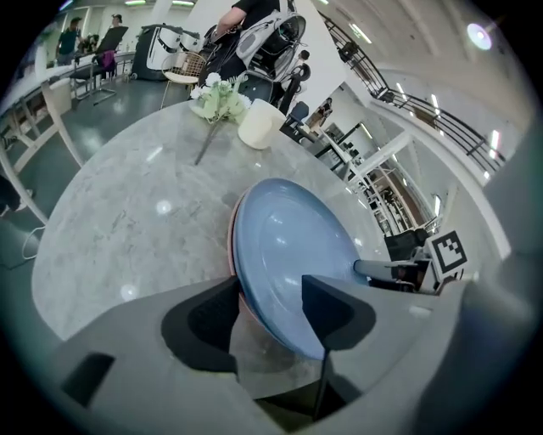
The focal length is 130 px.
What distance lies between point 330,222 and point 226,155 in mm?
233

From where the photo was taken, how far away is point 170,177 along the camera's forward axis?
14.4cm

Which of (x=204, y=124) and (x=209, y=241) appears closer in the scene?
(x=209, y=241)

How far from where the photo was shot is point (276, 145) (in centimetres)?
36.3

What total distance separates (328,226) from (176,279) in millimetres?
239

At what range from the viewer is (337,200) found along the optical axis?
1.440 ft

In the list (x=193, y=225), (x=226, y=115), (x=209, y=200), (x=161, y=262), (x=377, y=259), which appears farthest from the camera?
(x=377, y=259)

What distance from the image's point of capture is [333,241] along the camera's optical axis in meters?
0.215

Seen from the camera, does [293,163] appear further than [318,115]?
No

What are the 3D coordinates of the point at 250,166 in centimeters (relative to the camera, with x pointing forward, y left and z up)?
(24.8, 4.1, 9.4)

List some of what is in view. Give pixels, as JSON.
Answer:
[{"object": "pink plate", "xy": [231, 251]}]

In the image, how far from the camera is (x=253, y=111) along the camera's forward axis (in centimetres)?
22.3

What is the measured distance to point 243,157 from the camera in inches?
9.79

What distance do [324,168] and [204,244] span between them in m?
0.569

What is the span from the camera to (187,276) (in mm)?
110

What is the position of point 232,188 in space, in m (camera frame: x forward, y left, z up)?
(0.198, 0.061, 0.041)

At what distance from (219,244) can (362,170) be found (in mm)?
3987

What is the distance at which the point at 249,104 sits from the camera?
29.7cm
